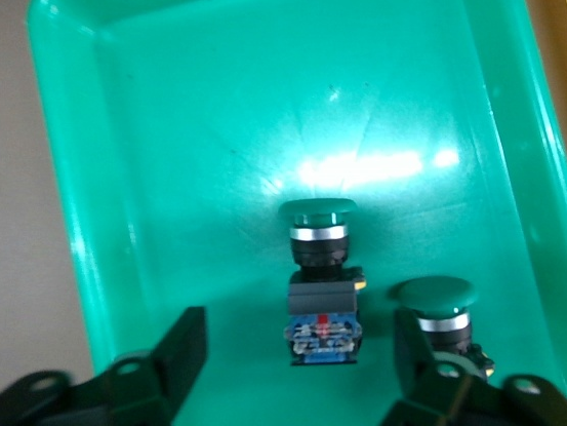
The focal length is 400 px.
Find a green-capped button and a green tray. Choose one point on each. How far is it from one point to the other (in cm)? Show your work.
Green-capped button: pixel (440, 297), depth: about 19.8 cm
Green tray: pixel (228, 77), depth: about 22.6 cm
Gap across the image: about 16.3 cm
Depth gap = 22.6 - 19.8 = 2.8 cm
Distance = sqrt(gap across the image^2 + depth gap^2) = sqrt(16.3^2 + 2.8^2) = 16.5 cm
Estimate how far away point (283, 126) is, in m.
0.224
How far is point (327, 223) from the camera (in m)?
0.194
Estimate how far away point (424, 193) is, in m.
0.219
